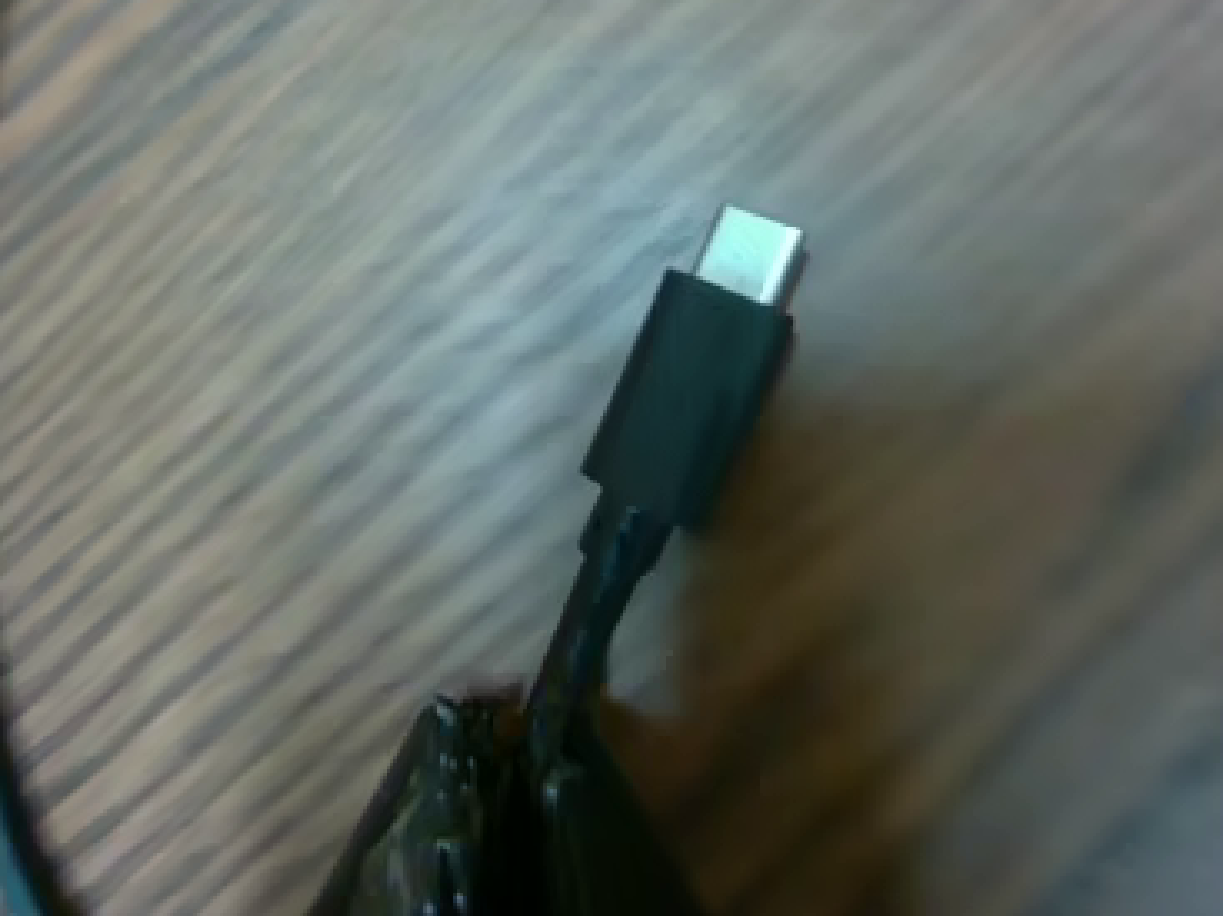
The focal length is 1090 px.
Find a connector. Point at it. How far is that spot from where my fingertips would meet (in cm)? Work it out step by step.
Where the fingertips would meet: pixel (534, 769), depth ~ 9.5 cm
Connector: pixel (714, 344), depth ~ 9.1 cm
Forward = object depth - fingertip depth = 9.1 - 9.5 = -0.4 cm
Right of the fingertips ~ 1.5 cm
Down from the fingertips ~ -3.7 cm
Straight-line distance = sqrt(forward**2 + right**2 + down**2) = sqrt((-0.4)**2 + 1.5**2 + (-3.7)**2) = 4.0 cm
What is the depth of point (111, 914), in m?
0.108
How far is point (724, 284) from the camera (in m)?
0.096
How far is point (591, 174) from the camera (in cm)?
10.2
